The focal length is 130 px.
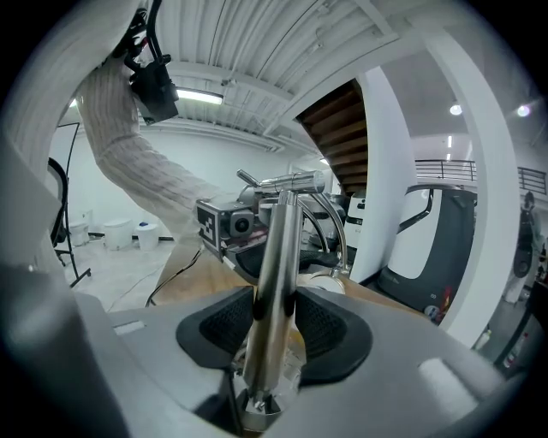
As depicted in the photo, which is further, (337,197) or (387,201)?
(337,197)

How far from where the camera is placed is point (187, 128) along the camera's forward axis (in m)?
2.111

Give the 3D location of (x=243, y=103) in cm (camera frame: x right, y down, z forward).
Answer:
(-56.2, -208.7, 180.4)

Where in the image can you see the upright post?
(278,256)

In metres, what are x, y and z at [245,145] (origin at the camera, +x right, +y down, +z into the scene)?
(-0.733, -1.847, 2.875)

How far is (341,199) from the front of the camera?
7.188 feet

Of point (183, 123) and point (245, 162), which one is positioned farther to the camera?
point (245, 162)

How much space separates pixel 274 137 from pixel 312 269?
3013mm

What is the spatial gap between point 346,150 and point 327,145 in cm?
40.5

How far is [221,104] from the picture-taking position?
5.392 ft

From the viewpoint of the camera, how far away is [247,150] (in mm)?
2915

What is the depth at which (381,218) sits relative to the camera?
1.001m

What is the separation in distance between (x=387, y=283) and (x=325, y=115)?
96.80 inches

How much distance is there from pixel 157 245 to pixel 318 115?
3746 millimetres

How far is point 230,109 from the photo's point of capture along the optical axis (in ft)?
6.412

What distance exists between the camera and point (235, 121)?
237.0 centimetres

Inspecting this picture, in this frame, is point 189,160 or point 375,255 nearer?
point 375,255

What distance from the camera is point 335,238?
7.125 feet
